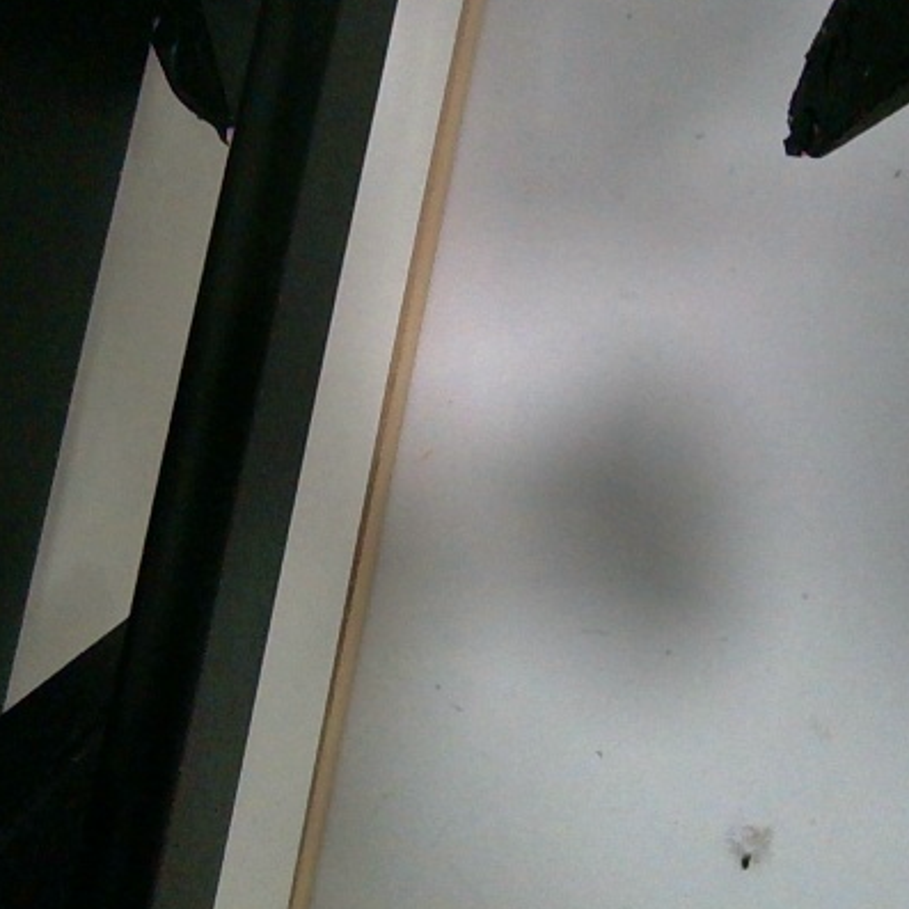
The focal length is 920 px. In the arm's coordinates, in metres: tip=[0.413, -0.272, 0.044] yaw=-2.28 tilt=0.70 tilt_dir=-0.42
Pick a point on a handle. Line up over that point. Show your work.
Handle: at (269, 372)
Going straight down, the gripper lands at: (654, 541)
Gap right in the image ≈ -0.019 m
Gap up in the image ≈ 0.016 m
Image right, in the arm's axes = (cos(yaw), sin(yaw)) = (cos(-2.28), sin(-2.28)) = (-0.651, -0.759)
Image up, in the arm's axes = (-sin(yaw), cos(yaw)) = (0.759, -0.651)
Move = gap right · image right + gap up · image up = -0.019 · (-0.651, -0.759) + 0.016 · (0.759, -0.651) = (0.025, 0.004) m
New position = tip + move = (0.413, -0.272) + (0.025, 0.004) = (0.438, -0.268) m
Distance to move = √(0.025² + 0.004²) = 0.025 m
Lined up before moving (within 0.02 m)? 0.025 ≥ 0.02, so no
